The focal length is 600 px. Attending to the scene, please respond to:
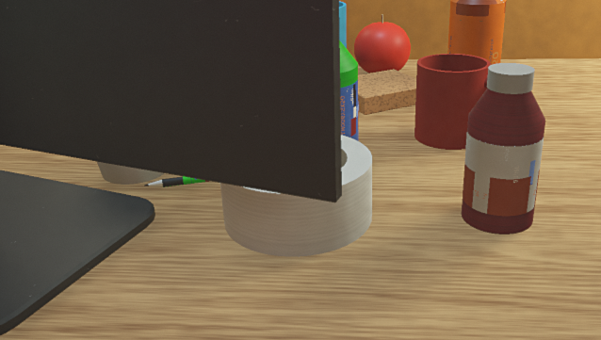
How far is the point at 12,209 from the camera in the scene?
1.541 ft

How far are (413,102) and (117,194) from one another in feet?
1.142

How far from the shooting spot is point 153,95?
0.319 m

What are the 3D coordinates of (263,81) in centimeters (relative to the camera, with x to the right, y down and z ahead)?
(-1.8, -4.2, 28.7)

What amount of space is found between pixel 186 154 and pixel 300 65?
8.9cm

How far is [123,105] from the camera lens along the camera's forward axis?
331mm

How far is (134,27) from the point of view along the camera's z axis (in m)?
0.306

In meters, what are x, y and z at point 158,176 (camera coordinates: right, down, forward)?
(-0.124, 0.006, 0.535)

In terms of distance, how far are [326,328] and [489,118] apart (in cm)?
17.6

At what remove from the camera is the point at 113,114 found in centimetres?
33.6

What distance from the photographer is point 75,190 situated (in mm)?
495

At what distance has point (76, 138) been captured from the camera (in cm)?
35.6

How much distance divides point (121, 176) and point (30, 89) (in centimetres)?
17.2

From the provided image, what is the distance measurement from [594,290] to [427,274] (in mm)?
100

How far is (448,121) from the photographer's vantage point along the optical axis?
552 mm

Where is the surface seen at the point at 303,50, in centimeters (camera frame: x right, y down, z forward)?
(0.2, -5.4, 27.2)

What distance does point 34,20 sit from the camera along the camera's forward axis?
33.3cm
